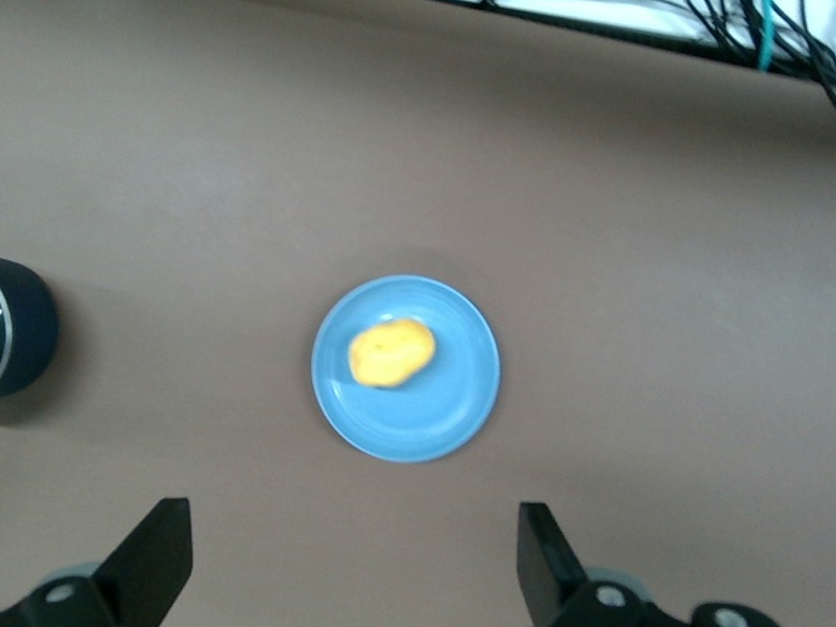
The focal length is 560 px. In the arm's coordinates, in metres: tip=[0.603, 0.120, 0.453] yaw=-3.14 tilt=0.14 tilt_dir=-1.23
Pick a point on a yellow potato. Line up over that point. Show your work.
Yellow potato: pixel (390, 351)
Spot straight below the gripper: (401, 375)
Offset right in the picture ≈ -0.010 m
Offset up in the picture ≈ 0.025 m
Picture right, in the arm's axes = (cos(yaw), sin(yaw)) = (cos(-3.14), sin(-3.14)) = (-1.000, -0.002)
Picture up, in the arm's axes = (-sin(yaw), cos(yaw)) = (0.002, -1.000)
Move = offset right × picture right + offset up × picture up = -0.010 × (-1.000, -0.002) + 0.025 × (0.002, -1.000) = (0.010, -0.025) m
Goal = tip + move = (0.603, 0.120) + (0.010, -0.025) = (0.613, 0.095) m
Distance to move = √(0.010² + (-0.025)²) = 0.027 m
Lined up already (within 0.02 m)? 0.027 ≥ 0.02, so no
